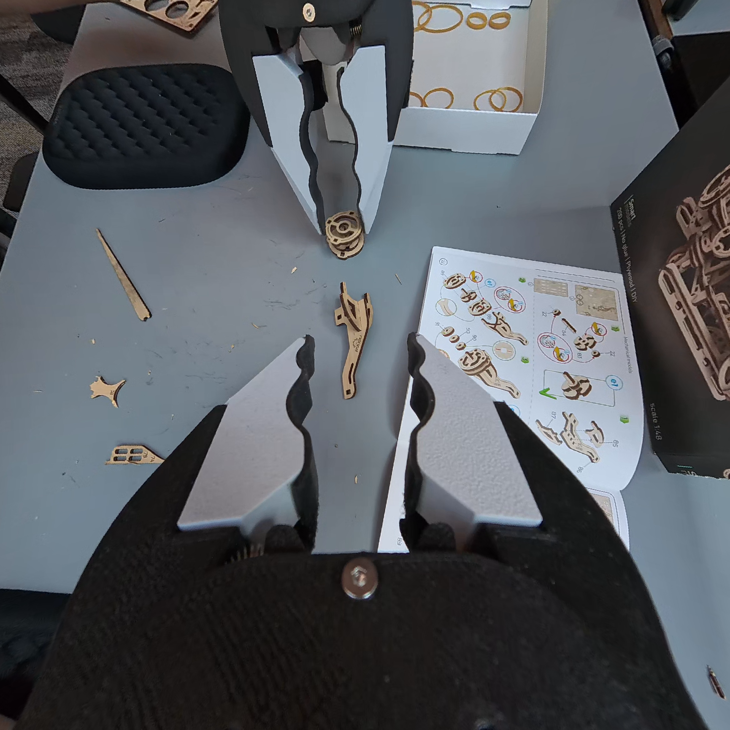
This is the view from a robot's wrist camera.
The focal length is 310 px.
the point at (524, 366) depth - 20.0 cm
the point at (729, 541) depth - 18.2 cm
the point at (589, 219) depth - 24.1 cm
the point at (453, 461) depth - 7.5 cm
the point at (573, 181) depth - 25.1 cm
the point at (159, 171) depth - 26.4 cm
